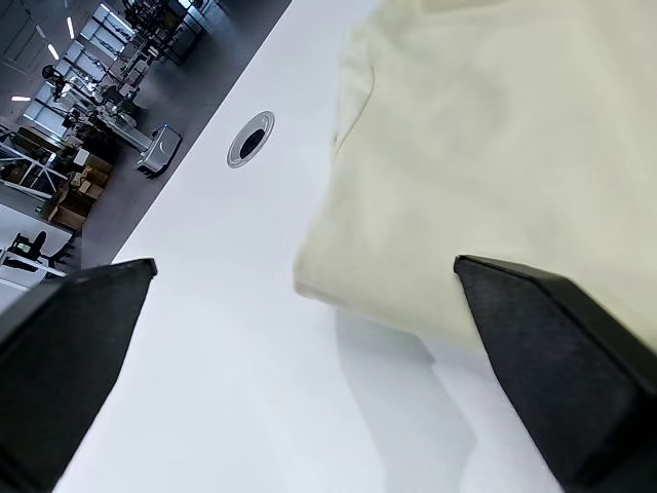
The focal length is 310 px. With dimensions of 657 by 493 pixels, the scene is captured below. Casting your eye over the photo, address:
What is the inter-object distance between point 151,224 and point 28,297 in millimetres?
330

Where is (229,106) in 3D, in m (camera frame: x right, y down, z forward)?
(-0.113, -0.182, 0.374)

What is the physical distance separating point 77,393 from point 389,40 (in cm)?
23.3

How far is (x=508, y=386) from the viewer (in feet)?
0.240

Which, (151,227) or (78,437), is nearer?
(78,437)

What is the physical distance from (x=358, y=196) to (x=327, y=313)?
0.180 ft

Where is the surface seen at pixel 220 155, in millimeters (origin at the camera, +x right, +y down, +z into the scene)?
(-107, -106, 323)

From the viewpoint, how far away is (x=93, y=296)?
7.1 centimetres

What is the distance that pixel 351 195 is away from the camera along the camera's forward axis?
14.5cm

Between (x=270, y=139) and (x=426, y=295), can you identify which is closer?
(x=426, y=295)

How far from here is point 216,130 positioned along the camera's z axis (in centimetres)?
36.4

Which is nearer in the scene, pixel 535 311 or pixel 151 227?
pixel 535 311

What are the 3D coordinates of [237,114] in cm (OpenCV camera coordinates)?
(-9.6, -15.9, 34.6)

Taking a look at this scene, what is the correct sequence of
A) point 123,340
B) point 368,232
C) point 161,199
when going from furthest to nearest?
point 161,199 > point 368,232 > point 123,340

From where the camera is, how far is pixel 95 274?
7.3 cm

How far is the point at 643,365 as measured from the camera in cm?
4.5

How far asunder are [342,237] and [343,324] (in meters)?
0.037

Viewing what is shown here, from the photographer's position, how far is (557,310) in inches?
2.22

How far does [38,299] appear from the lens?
6.0 cm

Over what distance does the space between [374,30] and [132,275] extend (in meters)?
0.227

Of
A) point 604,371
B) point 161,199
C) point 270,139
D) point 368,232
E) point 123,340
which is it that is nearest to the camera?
point 604,371

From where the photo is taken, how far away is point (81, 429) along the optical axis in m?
0.066
